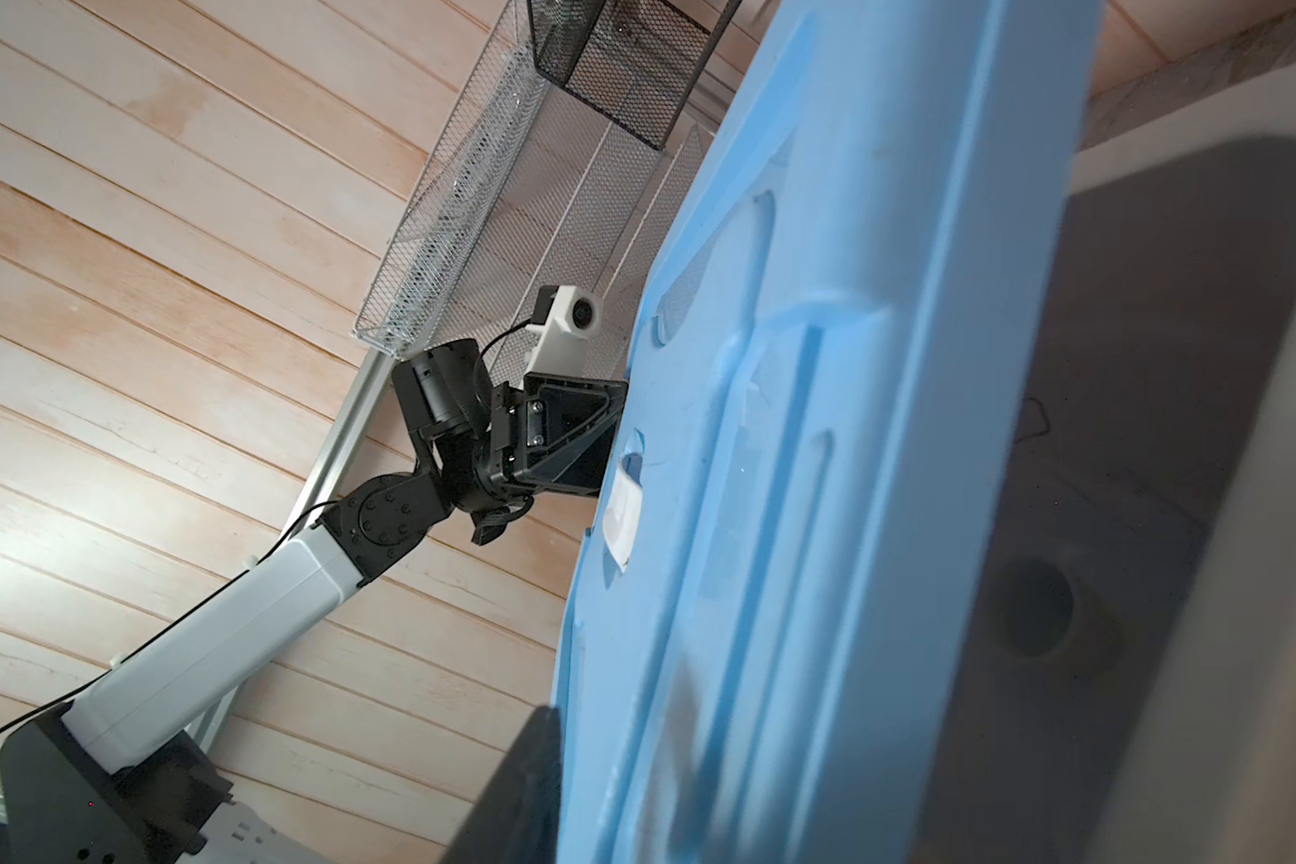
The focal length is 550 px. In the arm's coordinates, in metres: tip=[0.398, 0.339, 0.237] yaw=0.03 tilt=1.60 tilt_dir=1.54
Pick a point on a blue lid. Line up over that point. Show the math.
Blue lid: at (833, 338)
Spot straight below the gripper: (871, 829)
Gap right in the picture ≈ 0.068 m, ignoring height (the point only appears left of the landing spot because of the viewpoint)
Gap up in the picture ≈ -0.013 m, ignoring height (the point only appears above the landing spot because of the viewpoint)
Picture right, in the arm's axes = (cos(yaw), sin(yaw)) = (cos(0.03), sin(0.03)) = (1.000, 0.030)
Picture up, in the arm's axes = (-sin(yaw), cos(yaw)) = (-0.030, 1.000)
Move = gap right × picture right + gap up × picture up = 0.068 × (1.000, 0.030) + (-0.013) × (-0.030, 1.000) = (0.068, -0.011) m
Goal = tip + move = (0.398, 0.339) + (0.068, -0.011) = (0.466, 0.328) m
Distance to move = √(0.068² + (-0.011)²) = 0.069 m
Lined up before the move (within 0.02 m)? 0.069 ≥ 0.02, so no
